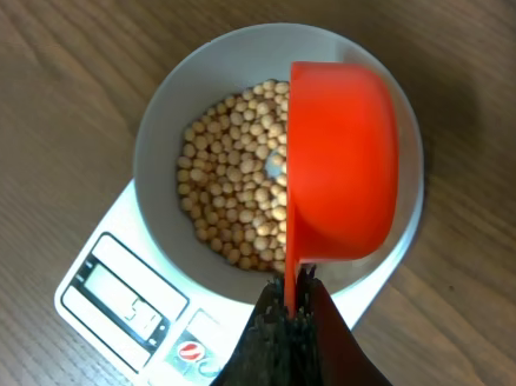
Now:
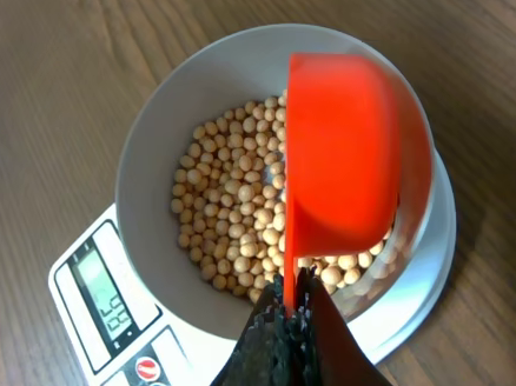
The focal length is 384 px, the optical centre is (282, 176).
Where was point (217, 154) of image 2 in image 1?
[210, 149]
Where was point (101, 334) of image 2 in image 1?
[133, 338]
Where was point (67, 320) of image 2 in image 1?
[91, 337]
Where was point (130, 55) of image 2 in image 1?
[61, 63]
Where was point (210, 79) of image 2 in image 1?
[193, 78]
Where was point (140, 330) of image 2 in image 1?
[172, 321]
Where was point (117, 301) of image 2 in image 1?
[139, 304]
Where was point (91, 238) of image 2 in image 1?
[91, 254]
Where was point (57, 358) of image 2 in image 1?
[87, 375]
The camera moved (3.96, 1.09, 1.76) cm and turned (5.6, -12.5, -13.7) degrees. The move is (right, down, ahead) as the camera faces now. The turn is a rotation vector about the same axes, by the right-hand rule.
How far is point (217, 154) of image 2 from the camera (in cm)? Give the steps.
In image 1: (210, 149)
Lens distortion: small
With the camera's turn undone = (210, 149) rotated by (-5.6, 12.5, 13.7) degrees = (298, 180)
Parallax in x = 298 - 217 = 81 px
Pixels from centre = 298 - 282 = 16 px
Depth = (focal length * move right - pixels from centre * move ahead) / parallax = (384 * 3.96 - 16 * 1.76) / 81 = (1520.64 - 28.16) / 81 = 1492.48 / 81 = 18.4 cm
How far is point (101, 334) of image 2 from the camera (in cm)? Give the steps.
In image 1: (133, 338)
Lens distortion: small
With the camera's turn undone = (133, 338) rotated by (-5.6, 12.5, 13.7) degrees = (182, 341)
Parallax in x = 182 - 101 = 81 px
Pixels from centre = 182 - 282 = -100 px
Depth = (focal length * move right - pixels from centre * move ahead) / parallax = (384 * 3.96 - (-100) * 1.76) / 81 = (1520.64 - (-176)) / 81 = 1696.64 / 81 = 20.9 cm
